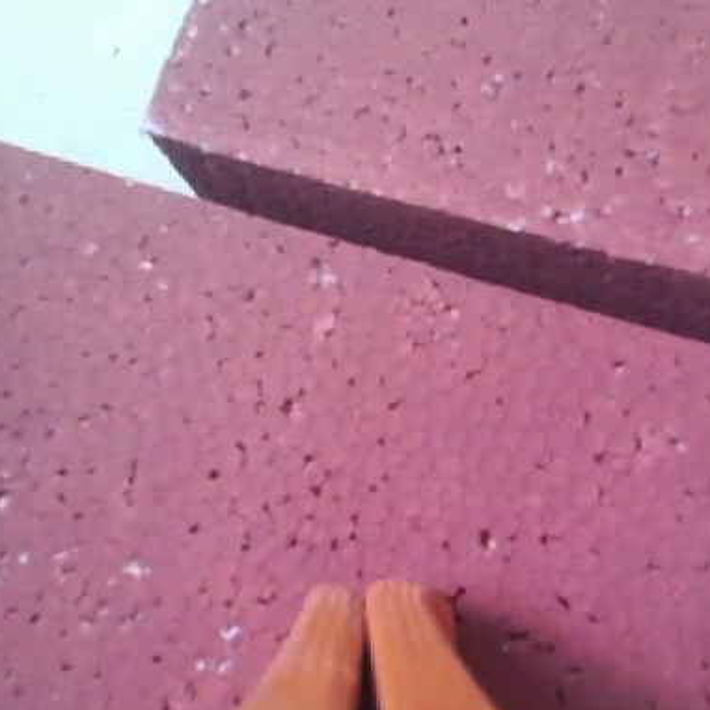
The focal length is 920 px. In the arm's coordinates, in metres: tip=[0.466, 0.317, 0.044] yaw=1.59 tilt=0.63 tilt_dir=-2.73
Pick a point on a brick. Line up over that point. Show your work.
Brick: at (97, 414)
Where the gripper would land: (386, 650)
Error right in the image ≈ -0.047 m
Error up in the image ≈ 0.035 m
Image right, in the arm's axes = (cos(yaw), sin(yaw)) = (cos(1.59), sin(1.59)) = (-0.019, 1.000)
Image up, in the arm's axes = (-sin(yaw), cos(yaw)) = (-1.000, -0.019)
Move = error right × image right + error up × image up = -0.047 × (-0.019, 1.000) + 0.035 × (-1.000, -0.019) = (-0.034, -0.048) m
Goal = tip + move = (0.466, 0.317) + (-0.034, -0.048) = (0.432, 0.269) m
Length of the move = √((-0.034)² + (-0.048)²) = 0.059 m
Lined up to begin with (within 0.02 m)? 0.059 ≥ 0.02, so no
